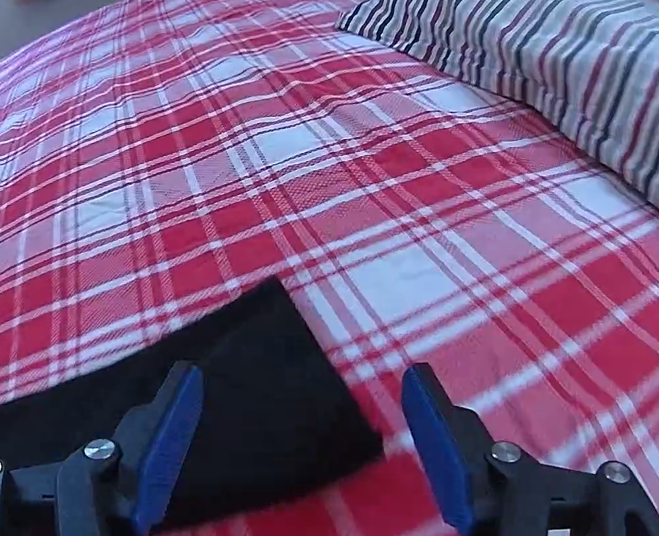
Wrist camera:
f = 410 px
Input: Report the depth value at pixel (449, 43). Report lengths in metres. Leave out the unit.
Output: 0.367
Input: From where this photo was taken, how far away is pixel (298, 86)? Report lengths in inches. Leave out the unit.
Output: 14.9
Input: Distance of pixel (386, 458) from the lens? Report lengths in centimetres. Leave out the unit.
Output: 15.3
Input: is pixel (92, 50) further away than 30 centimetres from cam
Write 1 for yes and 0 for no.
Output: 1
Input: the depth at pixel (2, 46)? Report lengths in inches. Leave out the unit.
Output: 50.9
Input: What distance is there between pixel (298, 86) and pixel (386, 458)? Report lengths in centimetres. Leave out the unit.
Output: 34.6
